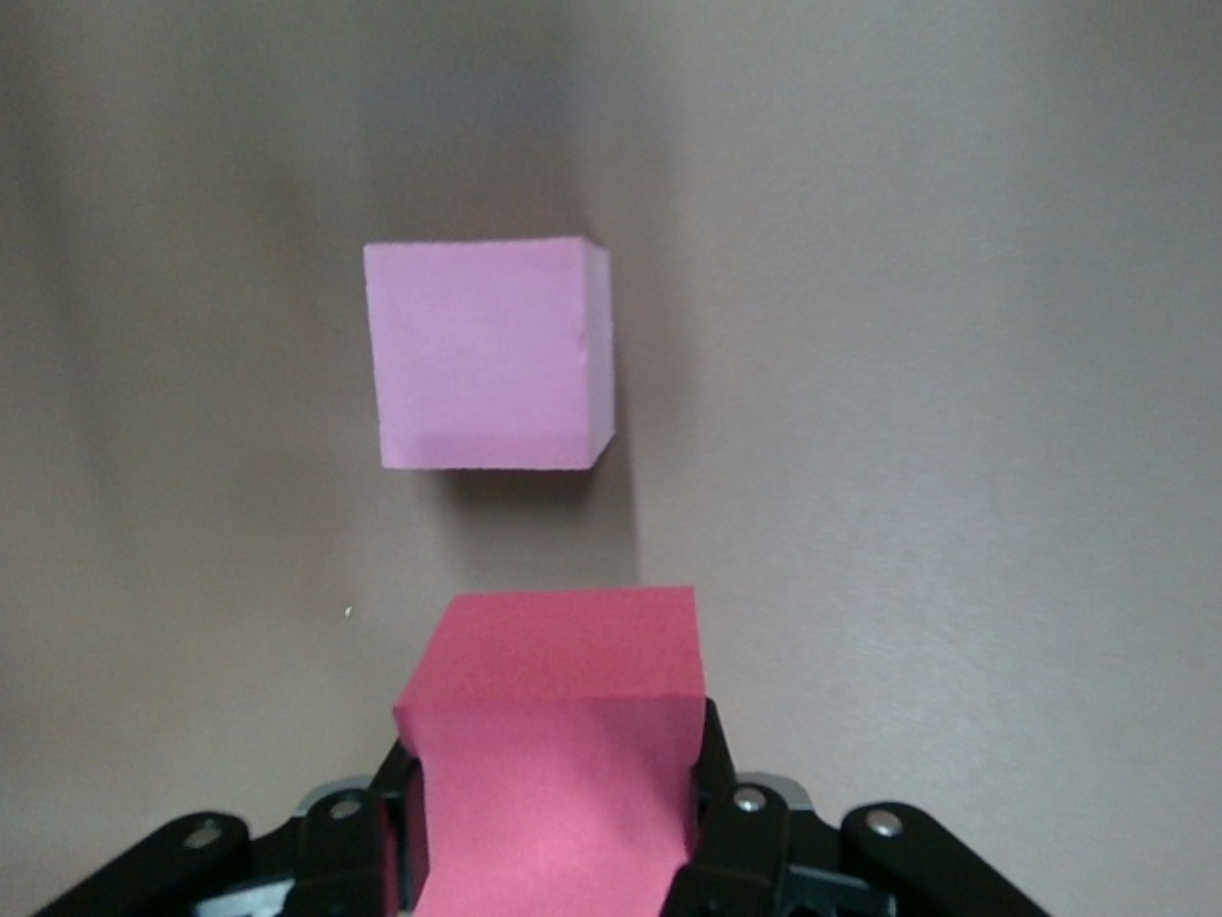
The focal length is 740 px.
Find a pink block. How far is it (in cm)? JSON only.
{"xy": [493, 352], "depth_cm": 20.0}
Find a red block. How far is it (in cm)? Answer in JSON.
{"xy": [556, 734], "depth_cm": 13.7}
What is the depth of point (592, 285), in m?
0.209
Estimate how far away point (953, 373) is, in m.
0.239
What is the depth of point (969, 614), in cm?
25.4
